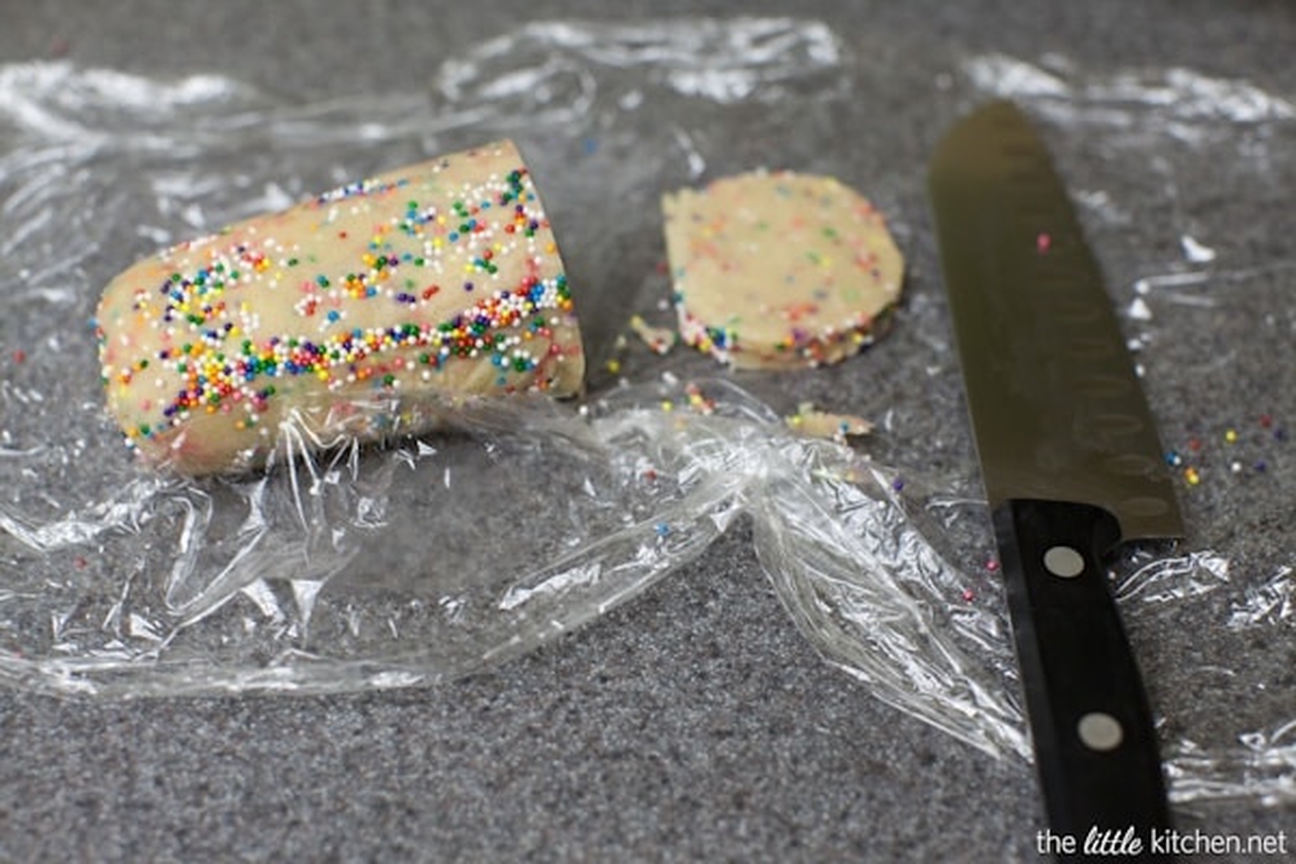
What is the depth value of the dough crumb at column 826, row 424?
447 mm.
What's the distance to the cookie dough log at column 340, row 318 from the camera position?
The camera is 419 mm from the cookie dough log at column 340, row 318.
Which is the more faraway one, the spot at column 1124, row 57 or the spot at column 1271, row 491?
The more distant is the spot at column 1124, row 57.
